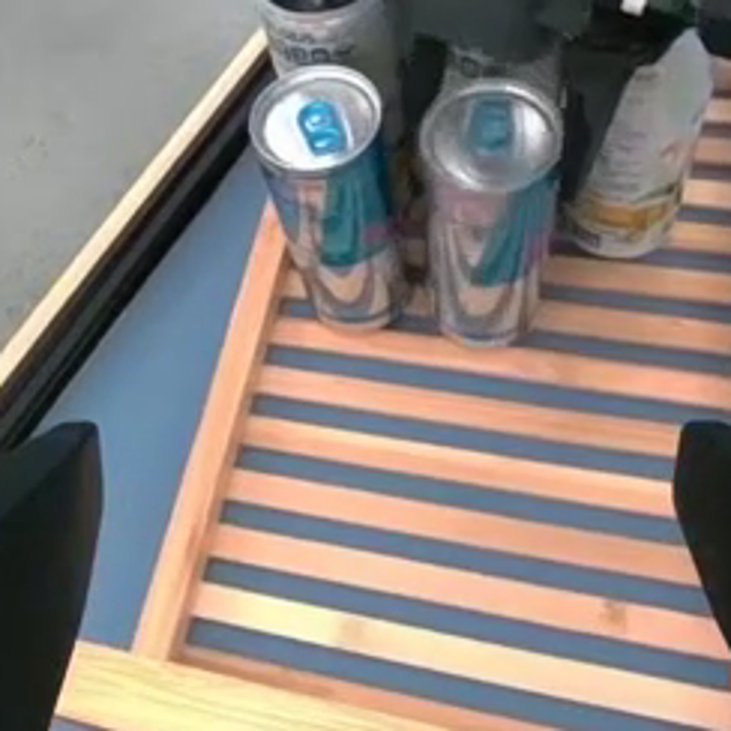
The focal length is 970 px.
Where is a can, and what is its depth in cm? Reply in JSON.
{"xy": [313, 109], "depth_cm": 37.9}
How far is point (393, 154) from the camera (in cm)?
39.5
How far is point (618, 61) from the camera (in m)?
0.31
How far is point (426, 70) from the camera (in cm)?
35.9
